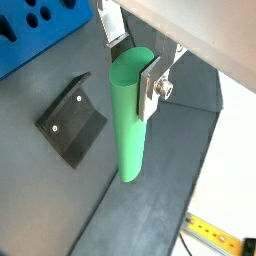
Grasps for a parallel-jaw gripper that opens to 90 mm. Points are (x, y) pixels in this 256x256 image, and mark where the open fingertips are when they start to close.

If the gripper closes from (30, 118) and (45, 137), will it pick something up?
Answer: No

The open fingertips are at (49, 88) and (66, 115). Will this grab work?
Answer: Yes

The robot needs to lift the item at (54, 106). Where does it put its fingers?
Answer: [[55, 92], [65, 106]]

